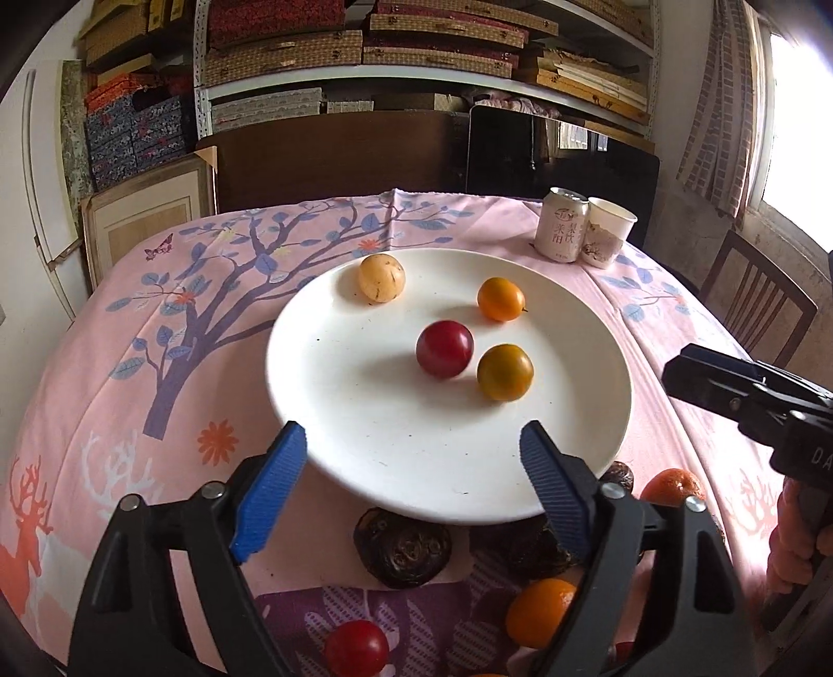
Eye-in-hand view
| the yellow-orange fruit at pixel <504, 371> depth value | 189 mm. |
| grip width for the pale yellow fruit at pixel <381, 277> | 42 mm. |
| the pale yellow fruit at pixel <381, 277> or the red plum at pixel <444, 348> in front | The red plum. |
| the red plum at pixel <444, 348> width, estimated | 37 mm. |
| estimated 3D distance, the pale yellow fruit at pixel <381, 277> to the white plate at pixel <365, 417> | 120 mm. |
